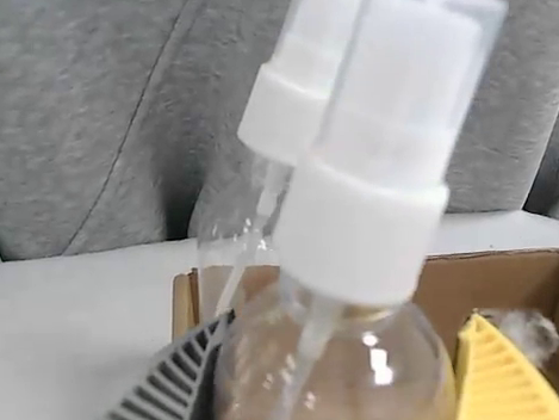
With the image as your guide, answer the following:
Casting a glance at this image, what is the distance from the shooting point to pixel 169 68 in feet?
0.90

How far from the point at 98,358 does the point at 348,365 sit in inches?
8.32

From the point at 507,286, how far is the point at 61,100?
0.771ft

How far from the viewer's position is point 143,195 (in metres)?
0.33

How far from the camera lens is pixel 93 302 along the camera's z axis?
0.30 metres

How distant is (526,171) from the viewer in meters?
0.35

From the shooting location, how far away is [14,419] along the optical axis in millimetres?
234

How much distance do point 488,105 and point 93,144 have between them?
22.2 cm

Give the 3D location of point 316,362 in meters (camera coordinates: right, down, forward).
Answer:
(0.006, 0.025, 0.087)

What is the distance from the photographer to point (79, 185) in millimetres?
305

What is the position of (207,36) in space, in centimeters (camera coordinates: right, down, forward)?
(-3.6, -8.7, 27.0)

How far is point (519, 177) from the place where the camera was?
1.153ft

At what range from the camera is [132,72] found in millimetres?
271

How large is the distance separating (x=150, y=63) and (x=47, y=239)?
132 millimetres

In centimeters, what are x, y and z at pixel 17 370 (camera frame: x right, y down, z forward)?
(-12.6, 7.7, 26.0)

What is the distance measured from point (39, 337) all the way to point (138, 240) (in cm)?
8.9

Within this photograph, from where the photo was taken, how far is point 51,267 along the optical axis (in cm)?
33.2

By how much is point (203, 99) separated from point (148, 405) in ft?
0.72
